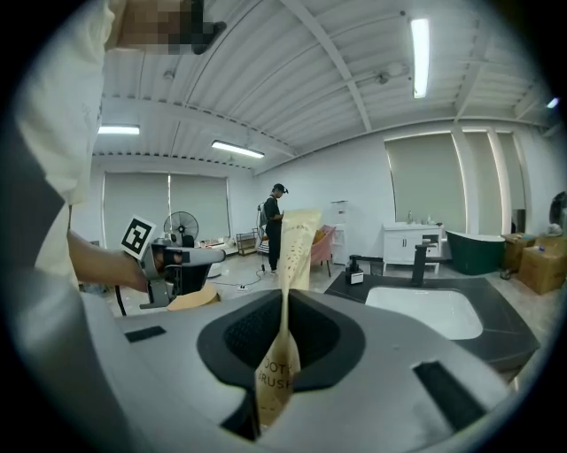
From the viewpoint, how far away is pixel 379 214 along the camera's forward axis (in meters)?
2.40

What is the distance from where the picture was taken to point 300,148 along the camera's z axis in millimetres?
3254

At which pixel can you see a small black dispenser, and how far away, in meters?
(354, 271), 0.587 meters

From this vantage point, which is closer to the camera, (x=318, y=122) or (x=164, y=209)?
(x=318, y=122)

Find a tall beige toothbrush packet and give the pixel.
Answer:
[290,257]

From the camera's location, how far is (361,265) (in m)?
2.42

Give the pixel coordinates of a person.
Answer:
(273,222)

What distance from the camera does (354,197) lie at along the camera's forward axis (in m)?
2.71

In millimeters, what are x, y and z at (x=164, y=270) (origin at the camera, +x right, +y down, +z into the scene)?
(-208, 83, 179)

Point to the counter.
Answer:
(500,330)

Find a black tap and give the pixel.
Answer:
[420,262]

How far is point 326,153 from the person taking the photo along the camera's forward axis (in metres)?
3.02

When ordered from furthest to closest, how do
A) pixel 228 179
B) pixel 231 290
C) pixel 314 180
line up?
1. pixel 228 179
2. pixel 314 180
3. pixel 231 290

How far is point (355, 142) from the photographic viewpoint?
2.53 m

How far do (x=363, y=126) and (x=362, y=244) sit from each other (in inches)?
100.51

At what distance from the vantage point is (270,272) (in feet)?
8.78

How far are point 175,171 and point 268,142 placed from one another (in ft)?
8.70

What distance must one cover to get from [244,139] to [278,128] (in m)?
0.74

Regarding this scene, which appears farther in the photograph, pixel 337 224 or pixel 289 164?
pixel 289 164

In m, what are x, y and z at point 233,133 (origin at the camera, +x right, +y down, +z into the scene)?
(-0.913, -1.626, 2.063)

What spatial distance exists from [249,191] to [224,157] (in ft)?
5.07

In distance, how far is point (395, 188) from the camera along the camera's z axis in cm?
216.1
